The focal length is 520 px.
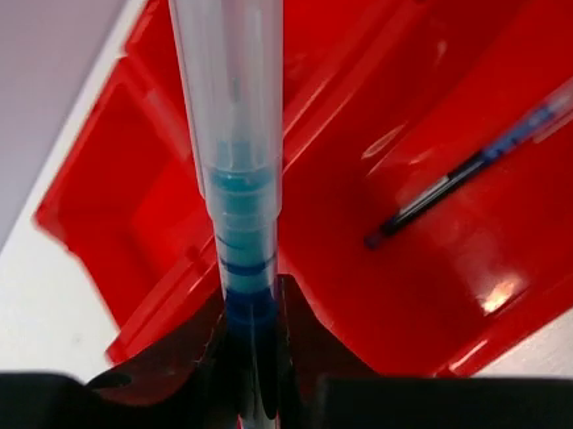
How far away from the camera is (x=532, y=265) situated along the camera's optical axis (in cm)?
24.0

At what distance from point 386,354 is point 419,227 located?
7.6cm

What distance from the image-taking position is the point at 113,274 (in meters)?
0.383

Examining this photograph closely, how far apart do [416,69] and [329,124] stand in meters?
0.045

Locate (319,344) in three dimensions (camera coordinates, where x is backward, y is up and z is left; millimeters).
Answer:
(-93, -23, -6)

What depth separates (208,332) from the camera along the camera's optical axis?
0.323 ft

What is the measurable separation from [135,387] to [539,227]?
0.216 metres

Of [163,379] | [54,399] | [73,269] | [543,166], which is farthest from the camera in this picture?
[73,269]

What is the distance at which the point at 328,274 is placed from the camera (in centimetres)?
24.0

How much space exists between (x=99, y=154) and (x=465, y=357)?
24.9 centimetres

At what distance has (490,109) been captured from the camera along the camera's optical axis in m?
0.248

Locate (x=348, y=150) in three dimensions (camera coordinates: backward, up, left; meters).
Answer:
(-0.245, 0.030, -0.029)

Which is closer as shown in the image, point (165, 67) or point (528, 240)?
point (528, 240)

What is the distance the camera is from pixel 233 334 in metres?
0.104

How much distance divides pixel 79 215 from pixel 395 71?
25.1cm

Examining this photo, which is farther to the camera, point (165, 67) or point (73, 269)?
point (73, 269)

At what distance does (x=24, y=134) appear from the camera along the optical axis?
1.450 feet

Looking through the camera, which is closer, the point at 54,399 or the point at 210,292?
the point at 54,399

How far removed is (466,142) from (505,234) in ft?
0.158

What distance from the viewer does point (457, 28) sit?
0.215 metres

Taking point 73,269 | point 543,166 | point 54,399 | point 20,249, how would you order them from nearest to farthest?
point 54,399 < point 543,166 < point 73,269 < point 20,249

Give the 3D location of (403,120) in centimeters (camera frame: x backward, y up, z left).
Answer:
(-25.5, 4.6, -5.7)

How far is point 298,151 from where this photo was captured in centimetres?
22.4
